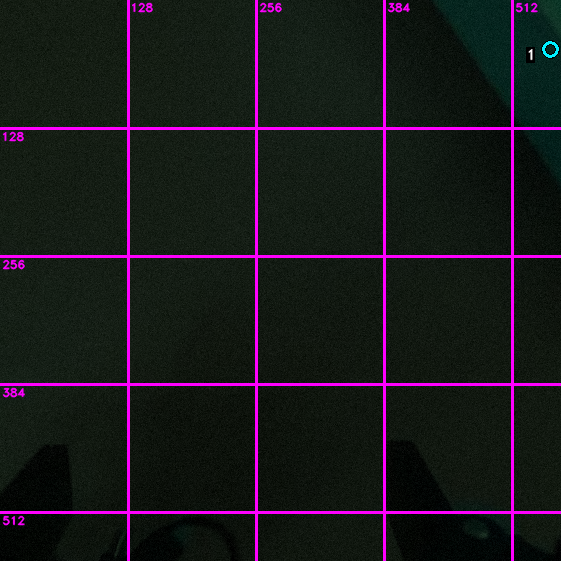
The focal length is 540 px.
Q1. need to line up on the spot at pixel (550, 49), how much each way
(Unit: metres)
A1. right: 0.128 m and up: 0.133 m

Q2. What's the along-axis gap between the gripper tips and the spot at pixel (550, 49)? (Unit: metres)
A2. approximately 0.081 m

